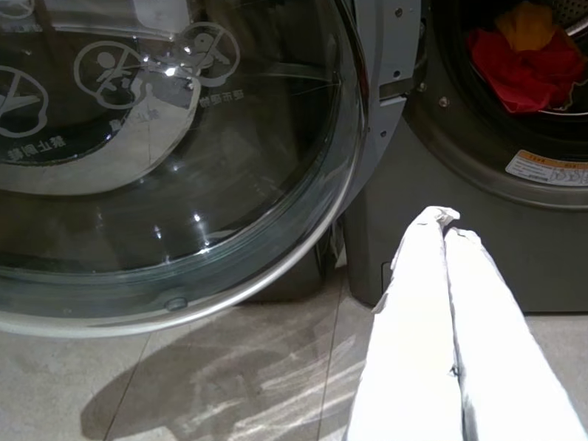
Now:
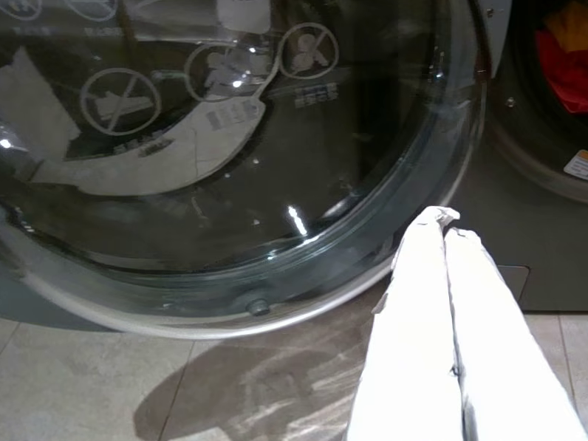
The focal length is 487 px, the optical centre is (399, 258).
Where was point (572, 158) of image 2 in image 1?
[512, 158]
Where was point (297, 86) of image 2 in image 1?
[203, 85]
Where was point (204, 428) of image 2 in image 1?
[150, 427]
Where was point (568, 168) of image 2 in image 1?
[509, 169]
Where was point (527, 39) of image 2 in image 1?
[454, 38]
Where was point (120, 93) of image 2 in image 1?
[3, 90]
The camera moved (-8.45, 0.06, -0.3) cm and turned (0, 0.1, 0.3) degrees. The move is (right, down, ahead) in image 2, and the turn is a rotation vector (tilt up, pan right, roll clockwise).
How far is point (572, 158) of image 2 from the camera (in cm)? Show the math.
Same point in image 1: (512, 158)
Lens distortion: small
With the camera's turn undone = (512, 158) rotated by (0, -0.1, -0.3) degrees = (511, 157)
Parallax in x = 511 - 572 = -61 px
Pixels from centre = 511 - 399 = 112 px
Depth = (focal length * move right - pixels from centre * move ahead) / parallax = (487 * (-8.45) - 112 * (-0.3)) / (-61) = (-4115.15 - (-33.6)) / (-61) = -4081.55 / (-61) = 66.9 cm
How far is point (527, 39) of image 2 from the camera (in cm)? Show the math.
Same point in image 1: (454, 38)
Lens distortion: small
With the camera's turn undone = (454, 38) rotated by (0, -0.1, -0.3) degrees = (452, 38)
Parallax in x = 452 - 527 = -75 px
Pixels from centre = 452 - 399 = 53 px
Depth = (focal length * move right - pixels from centre * move ahead) / parallax = (487 * (-8.45) - 53 * (-0.3)) / (-75) = (-4115.15 - (-15.9)) / (-75) = -4099.25 / (-75) = 54.7 cm
